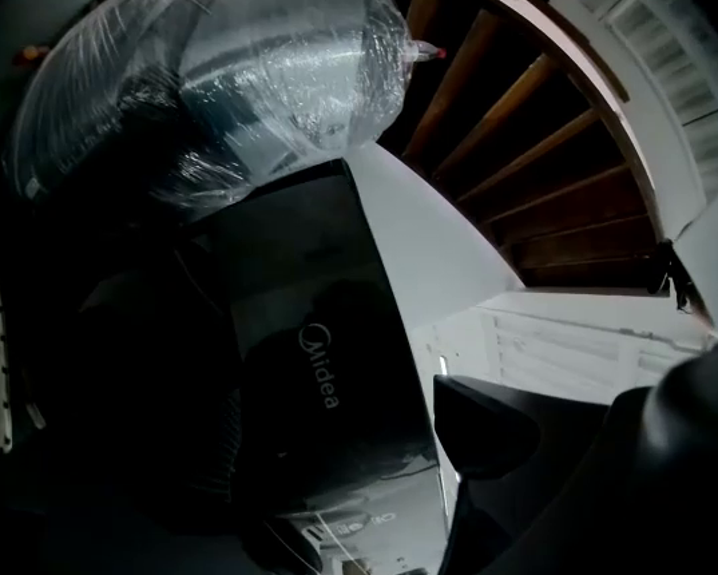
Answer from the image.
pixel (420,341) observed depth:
424 cm
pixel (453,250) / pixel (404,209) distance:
53 cm
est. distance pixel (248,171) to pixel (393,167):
139 cm
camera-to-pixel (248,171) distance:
42 cm
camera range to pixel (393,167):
149 cm
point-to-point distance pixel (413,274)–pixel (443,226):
47 cm
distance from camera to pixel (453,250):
156 cm
